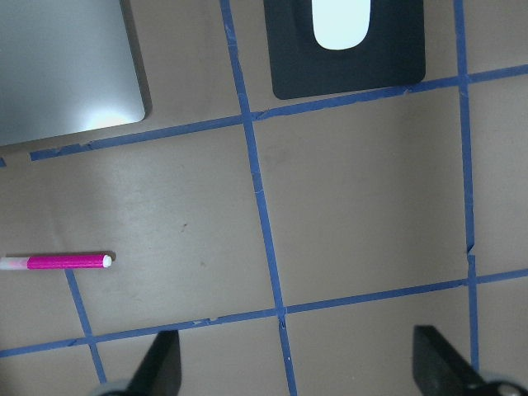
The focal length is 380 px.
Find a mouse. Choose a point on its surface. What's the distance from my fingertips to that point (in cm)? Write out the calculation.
Where the fingertips would meet: pixel (293, 336), depth: about 16.0 cm
Mouse: pixel (340, 23), depth: about 38.4 cm
Ahead = object depth - fingertip depth = 38.4 - 16.0 = 22.4 cm
Right of the fingertips: about 6.3 cm
Down from the fingertips: about -23.3 cm
Straight-line distance = sqrt(ahead^2 + right^2 + down^2) = sqrt(22.4^2 + 6.3^2 + (-23.3)^2) = 32.9 cm
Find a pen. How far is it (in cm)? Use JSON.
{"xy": [58, 262], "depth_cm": 45.3}
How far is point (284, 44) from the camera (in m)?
0.41
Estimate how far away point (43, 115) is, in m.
0.42
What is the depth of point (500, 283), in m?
0.47
